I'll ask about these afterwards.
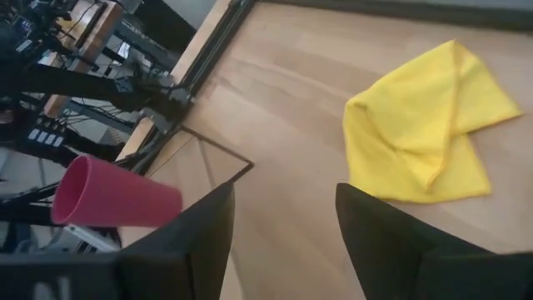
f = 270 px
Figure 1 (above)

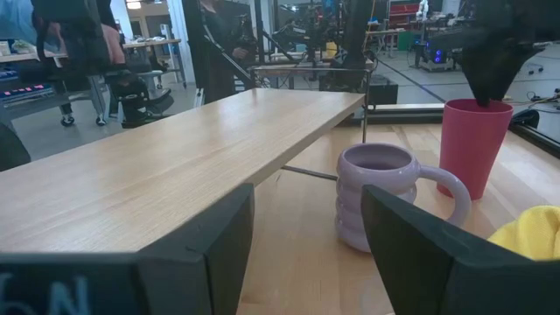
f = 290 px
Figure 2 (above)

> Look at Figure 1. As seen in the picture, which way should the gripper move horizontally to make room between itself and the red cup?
Right
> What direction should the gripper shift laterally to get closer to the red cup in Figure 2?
Right
